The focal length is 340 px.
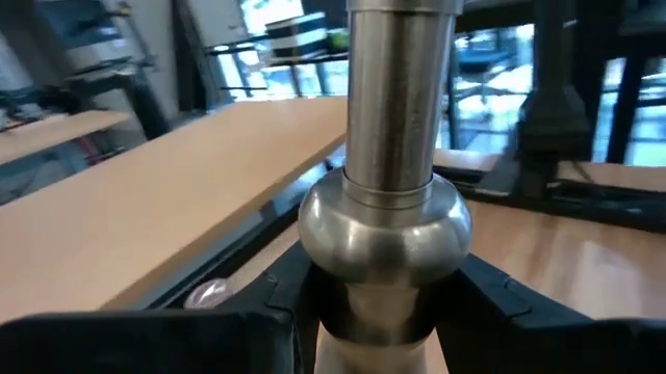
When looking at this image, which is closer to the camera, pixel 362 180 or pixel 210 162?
pixel 362 180

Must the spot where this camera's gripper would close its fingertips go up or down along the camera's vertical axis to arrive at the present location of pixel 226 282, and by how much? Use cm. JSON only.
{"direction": "down", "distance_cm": 11.6}

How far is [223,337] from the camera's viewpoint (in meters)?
0.04

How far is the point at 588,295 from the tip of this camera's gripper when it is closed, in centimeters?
41.6

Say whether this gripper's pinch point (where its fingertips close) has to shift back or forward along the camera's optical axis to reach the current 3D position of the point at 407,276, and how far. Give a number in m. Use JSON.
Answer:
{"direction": "back", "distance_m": 0.042}

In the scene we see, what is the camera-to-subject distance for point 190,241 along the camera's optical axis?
524 mm

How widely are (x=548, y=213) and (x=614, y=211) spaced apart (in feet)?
0.26

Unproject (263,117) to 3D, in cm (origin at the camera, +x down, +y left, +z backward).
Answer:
(-23.3, 23.3, -108.8)

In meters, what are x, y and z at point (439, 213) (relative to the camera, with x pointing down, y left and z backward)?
(0.005, -0.022, -0.071)

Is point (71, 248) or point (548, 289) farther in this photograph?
point (71, 248)

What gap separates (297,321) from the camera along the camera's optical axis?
2.50 inches

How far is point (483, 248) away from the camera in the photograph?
0.49 meters

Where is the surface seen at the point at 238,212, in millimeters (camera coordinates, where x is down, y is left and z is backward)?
(40, 171, -592)

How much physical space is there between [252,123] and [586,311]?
3.102 feet

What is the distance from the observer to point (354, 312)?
0.08 meters

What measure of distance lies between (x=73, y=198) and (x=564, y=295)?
96.6 centimetres

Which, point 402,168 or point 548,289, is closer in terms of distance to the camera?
point 402,168

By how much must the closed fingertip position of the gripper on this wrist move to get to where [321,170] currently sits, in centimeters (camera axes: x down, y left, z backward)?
(-6.2, 4.4, -66.2)

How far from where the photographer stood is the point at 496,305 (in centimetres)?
6.2

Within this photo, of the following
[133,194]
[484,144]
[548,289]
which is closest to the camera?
[548,289]

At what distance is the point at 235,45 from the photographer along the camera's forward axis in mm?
3694

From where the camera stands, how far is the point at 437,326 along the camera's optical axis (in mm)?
88

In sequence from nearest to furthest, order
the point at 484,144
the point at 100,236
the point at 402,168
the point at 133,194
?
the point at 402,168 → the point at 100,236 → the point at 133,194 → the point at 484,144

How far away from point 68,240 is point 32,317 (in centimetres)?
72.6

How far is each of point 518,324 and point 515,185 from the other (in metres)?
0.58

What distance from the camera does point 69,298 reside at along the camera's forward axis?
45.3 cm

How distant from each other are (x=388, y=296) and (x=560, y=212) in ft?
1.81
